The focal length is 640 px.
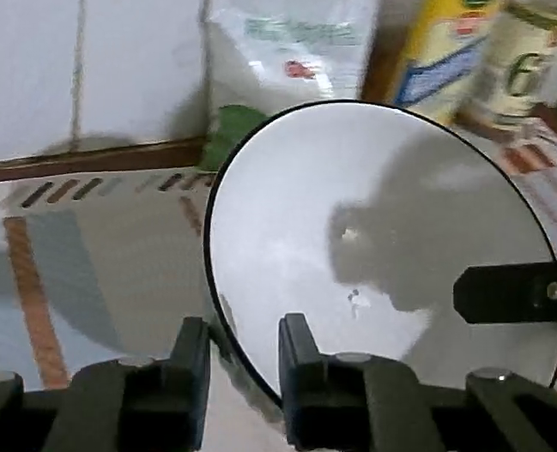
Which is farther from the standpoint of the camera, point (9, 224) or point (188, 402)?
point (9, 224)

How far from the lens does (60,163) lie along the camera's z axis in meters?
0.391

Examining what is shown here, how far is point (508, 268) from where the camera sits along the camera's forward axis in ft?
0.595

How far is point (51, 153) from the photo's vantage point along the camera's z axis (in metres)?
0.397

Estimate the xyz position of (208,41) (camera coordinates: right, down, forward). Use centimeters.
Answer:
(-4.3, -11.5, 38.7)

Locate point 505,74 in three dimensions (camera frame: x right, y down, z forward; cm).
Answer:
(17.1, -11.1, 44.9)

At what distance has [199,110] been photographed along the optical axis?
42.7cm

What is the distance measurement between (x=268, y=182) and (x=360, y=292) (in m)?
0.051

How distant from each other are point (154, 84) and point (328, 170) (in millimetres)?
218

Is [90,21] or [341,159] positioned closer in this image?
[341,159]

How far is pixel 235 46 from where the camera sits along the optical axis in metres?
0.376

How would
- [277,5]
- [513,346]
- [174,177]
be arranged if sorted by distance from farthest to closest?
[174,177]
[277,5]
[513,346]

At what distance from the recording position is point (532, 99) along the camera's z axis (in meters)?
0.469

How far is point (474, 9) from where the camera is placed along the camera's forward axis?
37.9cm

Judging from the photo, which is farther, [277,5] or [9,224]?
[277,5]

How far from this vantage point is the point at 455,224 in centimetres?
21.8

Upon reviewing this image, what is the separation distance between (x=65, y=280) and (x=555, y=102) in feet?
1.762

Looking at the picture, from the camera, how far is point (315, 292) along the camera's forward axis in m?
0.213

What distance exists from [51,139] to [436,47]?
252mm

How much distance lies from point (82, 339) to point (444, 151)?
0.194 m

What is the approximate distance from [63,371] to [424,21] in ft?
0.943

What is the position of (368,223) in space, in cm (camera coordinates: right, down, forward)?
(3.1, -0.1, 22.2)

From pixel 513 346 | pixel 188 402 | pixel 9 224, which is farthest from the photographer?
pixel 9 224
